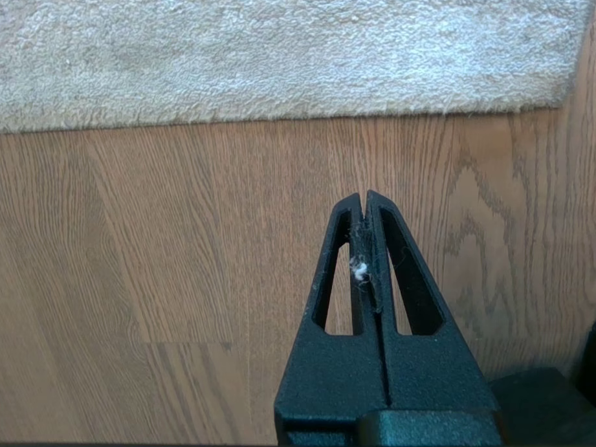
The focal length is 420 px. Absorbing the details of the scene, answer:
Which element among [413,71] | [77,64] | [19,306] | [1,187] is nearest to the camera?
[413,71]

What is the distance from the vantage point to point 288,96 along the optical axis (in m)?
0.403

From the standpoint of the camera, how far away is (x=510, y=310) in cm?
48.5

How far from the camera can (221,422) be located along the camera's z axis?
0.604 metres

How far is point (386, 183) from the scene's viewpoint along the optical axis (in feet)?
1.442

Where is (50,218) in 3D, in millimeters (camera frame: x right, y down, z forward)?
(-285, -5, 501)

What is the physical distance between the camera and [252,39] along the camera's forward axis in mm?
389

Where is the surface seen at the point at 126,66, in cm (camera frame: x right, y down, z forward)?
(-16.3, -15.0, 41.2)

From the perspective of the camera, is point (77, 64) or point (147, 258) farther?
point (147, 258)

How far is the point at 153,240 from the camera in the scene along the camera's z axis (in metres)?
0.496

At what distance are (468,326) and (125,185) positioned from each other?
1.422 ft

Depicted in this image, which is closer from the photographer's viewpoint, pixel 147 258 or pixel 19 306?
pixel 147 258

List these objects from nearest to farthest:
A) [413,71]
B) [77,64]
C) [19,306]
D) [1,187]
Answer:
[413,71]
[77,64]
[1,187]
[19,306]

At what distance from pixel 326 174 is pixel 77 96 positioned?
259 millimetres

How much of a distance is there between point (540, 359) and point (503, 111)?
323 millimetres

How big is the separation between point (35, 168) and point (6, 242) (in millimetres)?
111

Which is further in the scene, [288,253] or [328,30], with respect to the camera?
[288,253]

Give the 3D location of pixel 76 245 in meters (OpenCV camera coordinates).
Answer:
(-0.262, 0.027, 0.512)

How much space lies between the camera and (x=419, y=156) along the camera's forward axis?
42.5 centimetres

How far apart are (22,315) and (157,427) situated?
0.243 metres

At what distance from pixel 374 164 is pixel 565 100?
0.194m

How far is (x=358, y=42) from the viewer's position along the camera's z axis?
379mm

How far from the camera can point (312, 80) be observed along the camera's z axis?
39.5 cm
